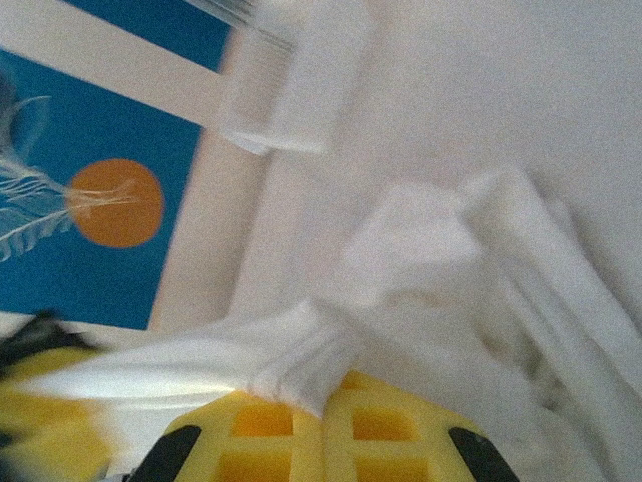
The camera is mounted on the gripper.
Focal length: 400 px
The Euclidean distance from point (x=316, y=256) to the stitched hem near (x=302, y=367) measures 44.4 centimeters.
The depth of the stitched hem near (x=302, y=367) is 8.4 centimeters.
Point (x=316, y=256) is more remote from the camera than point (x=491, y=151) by 20.4 centimeters.
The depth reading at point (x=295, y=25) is 73.0 centimeters.
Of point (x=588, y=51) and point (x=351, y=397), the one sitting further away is point (x=588, y=51).
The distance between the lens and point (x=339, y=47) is 50.3 centimeters.
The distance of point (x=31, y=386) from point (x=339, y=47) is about 48.0 centimeters.
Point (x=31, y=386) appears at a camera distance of 16.7 centimeters.
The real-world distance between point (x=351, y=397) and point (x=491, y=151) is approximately 30.3 centimeters.
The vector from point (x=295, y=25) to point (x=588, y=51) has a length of 57.9 centimeters.
